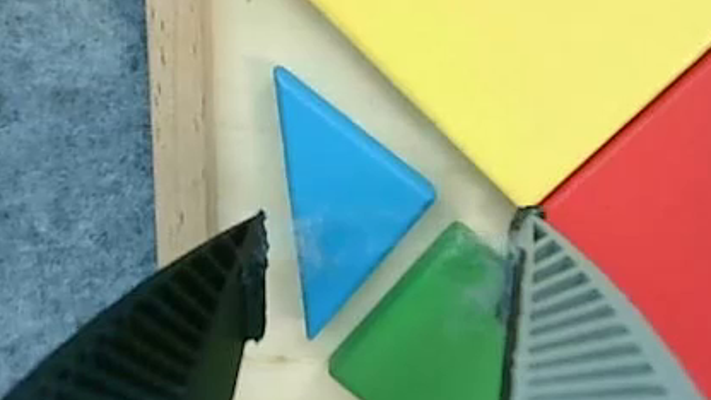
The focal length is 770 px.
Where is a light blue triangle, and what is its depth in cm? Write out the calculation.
Location: (340, 192)
Edge pixels: (290, 203), (431, 185)
Size in the image = sqrt((431 - 290)^2 + (203 - 185)^2) = 142 px
Real size: about 2.4 cm
Distance = focal length * real size / size in the image = 770 * 2.4 / 142 = 13.0 cm
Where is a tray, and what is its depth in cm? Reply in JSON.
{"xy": [175, 55], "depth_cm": 13.2}
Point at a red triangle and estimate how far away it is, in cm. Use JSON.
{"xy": [708, 277], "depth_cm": 12.9}
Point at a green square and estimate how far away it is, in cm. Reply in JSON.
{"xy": [426, 354], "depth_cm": 13.5}
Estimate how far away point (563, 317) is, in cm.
10.0
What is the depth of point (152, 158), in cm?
14.4
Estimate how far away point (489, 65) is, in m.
0.126
